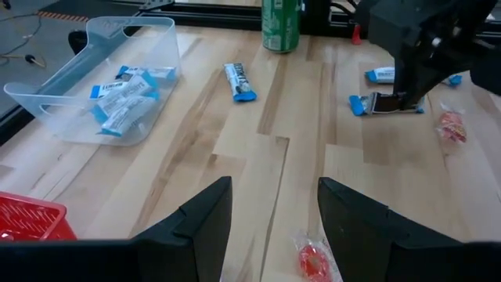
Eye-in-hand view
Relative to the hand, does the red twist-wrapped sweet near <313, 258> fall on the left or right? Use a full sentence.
To reach the red twist-wrapped sweet near <313, 258>, the hand has to go right.
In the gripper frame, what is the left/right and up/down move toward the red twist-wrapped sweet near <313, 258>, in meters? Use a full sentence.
The sideways and vertical offset from the gripper's axis to the red twist-wrapped sweet near <313, 258> is 0.042 meters right and 0.111 meters down.
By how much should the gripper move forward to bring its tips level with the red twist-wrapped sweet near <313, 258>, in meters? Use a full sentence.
To be level with the red twist-wrapped sweet near <313, 258>, the gripper must still advance 0.073 meters.
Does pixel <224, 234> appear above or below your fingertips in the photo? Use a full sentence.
Pixel <224, 234> appears below the fingertips in the photo.
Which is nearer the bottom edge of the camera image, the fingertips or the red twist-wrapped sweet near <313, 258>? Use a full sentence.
The red twist-wrapped sweet near <313, 258> is closer to the bottom edge than the fingertips.
